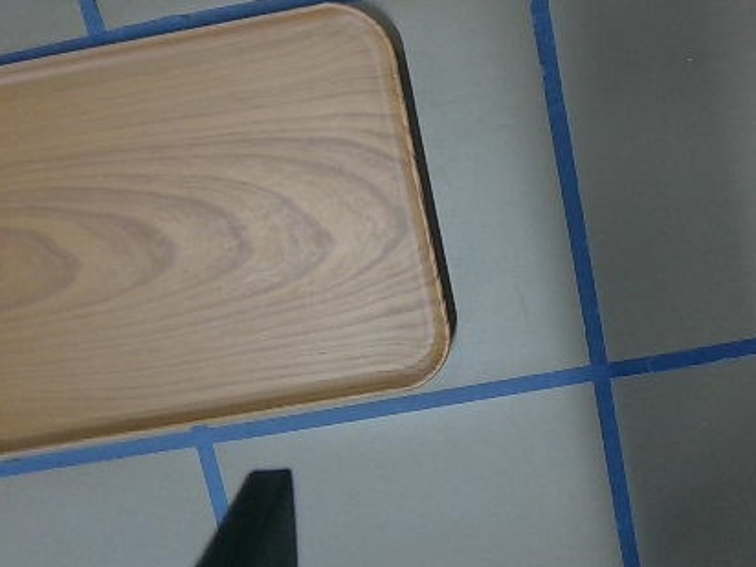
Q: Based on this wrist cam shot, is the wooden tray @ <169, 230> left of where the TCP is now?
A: Yes.
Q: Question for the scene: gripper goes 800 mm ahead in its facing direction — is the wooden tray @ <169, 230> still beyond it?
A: No.
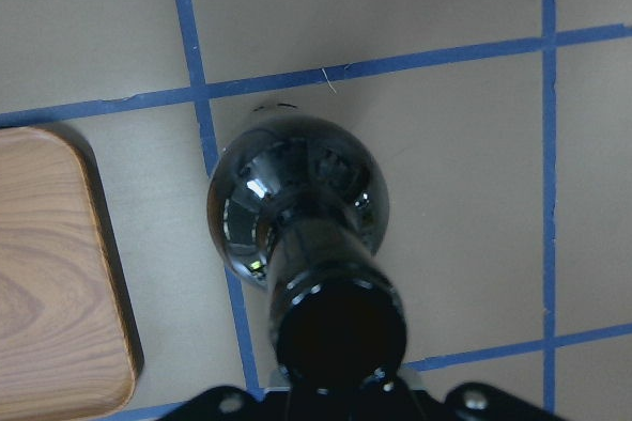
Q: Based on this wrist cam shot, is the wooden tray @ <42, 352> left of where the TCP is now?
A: Yes.
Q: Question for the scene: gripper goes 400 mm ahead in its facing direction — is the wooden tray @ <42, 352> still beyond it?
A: No.
